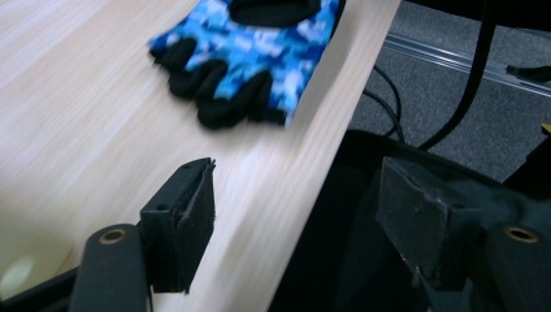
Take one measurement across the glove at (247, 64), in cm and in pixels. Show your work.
Actual span: about 8.6 cm
Endpoints: (160, 64), (316, 64)
Apparent span = 316 - 160 = 156 px
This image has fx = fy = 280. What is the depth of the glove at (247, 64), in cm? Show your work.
Distance from the camera = focal length * actual span / apparent span = 280 * 8.6 / 156 = 15.4 cm
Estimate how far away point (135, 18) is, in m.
0.19
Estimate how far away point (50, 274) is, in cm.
11.6
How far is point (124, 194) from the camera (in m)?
0.14
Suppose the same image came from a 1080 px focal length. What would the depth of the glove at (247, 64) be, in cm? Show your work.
Distance from the camera = focal length * actual span / apparent span = 1080 * 8.6 / 156 = 59.5 cm
